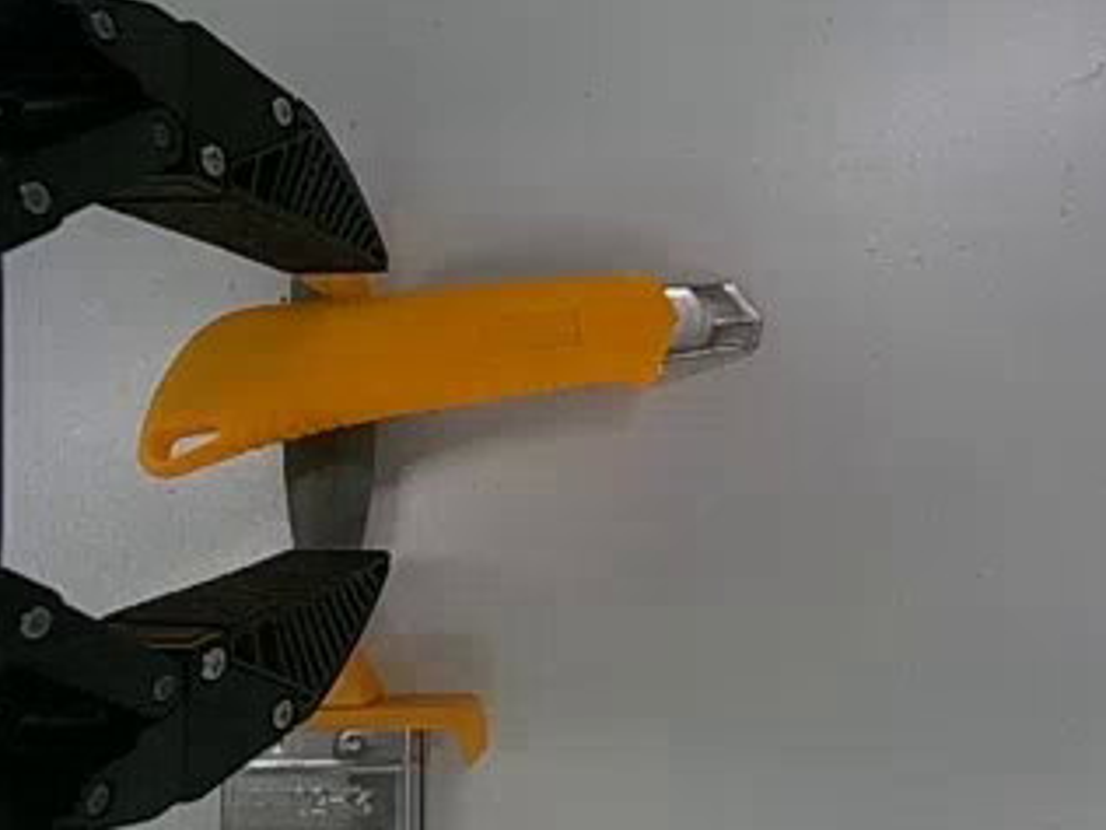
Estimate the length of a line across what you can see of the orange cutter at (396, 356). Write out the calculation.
Physical size ≈ 14.7 cm
Edge pixels: (152, 404), (736, 290)
Size in pixels = √((736 - 152)² + (404 - 290)²) = 595 px
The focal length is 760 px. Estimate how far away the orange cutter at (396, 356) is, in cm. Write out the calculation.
Depth = focal length × physical size / size in pixels = 760 × 14.7 / 595 = 18.8 cm
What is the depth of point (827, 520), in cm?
20.9
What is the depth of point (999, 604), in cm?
20.7
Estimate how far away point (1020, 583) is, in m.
0.207
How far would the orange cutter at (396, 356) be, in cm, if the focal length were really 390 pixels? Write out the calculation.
Depth = focal length × physical size / size in pixels = 390 × 14.7 / 595 = 9.6 cm
